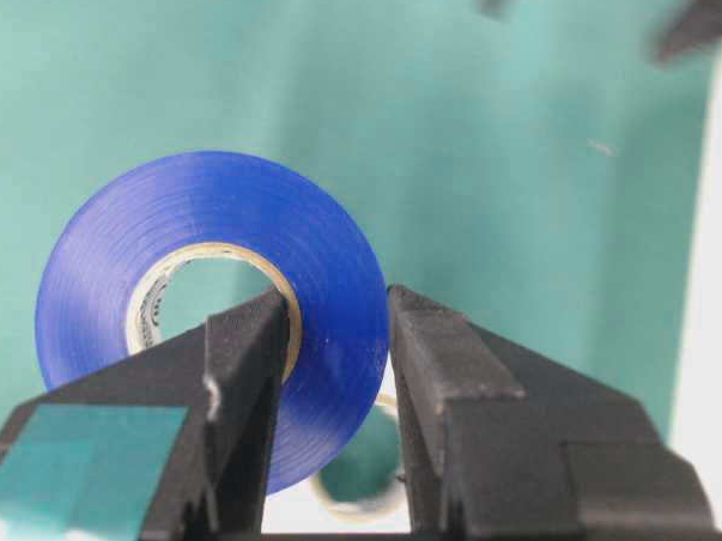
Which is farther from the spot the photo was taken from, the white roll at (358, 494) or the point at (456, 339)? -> the white roll at (358, 494)
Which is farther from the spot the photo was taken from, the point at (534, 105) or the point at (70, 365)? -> the point at (534, 105)
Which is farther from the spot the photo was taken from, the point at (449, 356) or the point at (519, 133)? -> the point at (519, 133)
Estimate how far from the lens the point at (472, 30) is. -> approx. 25.4 centimeters
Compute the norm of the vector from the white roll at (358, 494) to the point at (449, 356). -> approx. 13.3 centimeters
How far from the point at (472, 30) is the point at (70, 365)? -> approx. 17.2 centimeters
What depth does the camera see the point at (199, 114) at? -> approx. 23.8 centimeters
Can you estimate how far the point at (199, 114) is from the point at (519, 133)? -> approx. 10.1 centimeters
